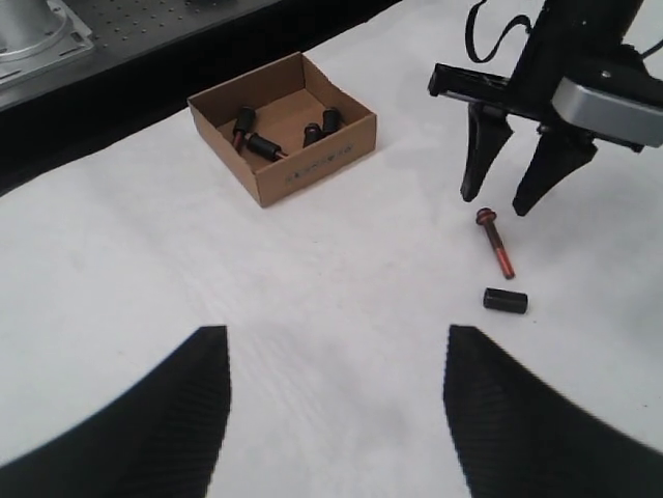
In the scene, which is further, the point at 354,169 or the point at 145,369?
the point at 354,169

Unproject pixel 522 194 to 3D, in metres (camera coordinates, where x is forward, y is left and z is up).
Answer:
(0.369, -0.137, 0.023)

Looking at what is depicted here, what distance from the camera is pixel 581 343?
0.430m

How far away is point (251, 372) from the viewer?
42.3 centimetres

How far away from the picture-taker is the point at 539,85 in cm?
34.3

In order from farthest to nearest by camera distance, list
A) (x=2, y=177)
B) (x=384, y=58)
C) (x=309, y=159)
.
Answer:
(x=384, y=58)
(x=2, y=177)
(x=309, y=159)

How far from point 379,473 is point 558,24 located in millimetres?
329

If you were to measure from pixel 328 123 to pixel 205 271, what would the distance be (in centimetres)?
21.6

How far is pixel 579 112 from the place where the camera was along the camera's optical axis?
0.295 meters

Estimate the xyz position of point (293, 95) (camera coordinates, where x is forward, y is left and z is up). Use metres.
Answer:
(0.637, 0.048, 0.163)

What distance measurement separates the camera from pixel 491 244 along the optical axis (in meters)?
0.487

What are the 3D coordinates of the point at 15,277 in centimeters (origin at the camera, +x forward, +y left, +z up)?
(49.1, 30.2, -4.8)

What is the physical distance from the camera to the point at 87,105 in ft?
1.973

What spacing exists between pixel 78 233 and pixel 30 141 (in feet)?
0.492

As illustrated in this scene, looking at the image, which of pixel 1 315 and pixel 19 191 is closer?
pixel 1 315

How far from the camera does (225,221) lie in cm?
52.3

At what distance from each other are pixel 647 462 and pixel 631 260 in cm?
47.5

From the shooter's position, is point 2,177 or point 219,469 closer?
point 219,469

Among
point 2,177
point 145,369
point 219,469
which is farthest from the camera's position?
point 2,177

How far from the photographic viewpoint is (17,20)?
563mm

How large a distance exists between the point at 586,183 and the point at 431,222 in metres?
0.171

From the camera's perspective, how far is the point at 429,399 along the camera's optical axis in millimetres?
111

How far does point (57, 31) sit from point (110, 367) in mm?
403
